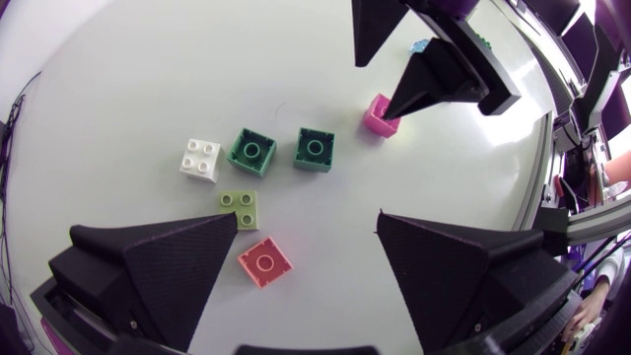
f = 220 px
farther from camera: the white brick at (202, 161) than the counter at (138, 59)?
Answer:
Nope.
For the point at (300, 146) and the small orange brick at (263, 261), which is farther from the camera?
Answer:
The point at (300, 146).
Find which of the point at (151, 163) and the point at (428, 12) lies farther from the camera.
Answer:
The point at (151, 163).
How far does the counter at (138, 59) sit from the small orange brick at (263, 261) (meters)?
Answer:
About 0.310 meters.
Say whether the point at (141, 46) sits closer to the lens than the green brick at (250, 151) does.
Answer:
Nope.
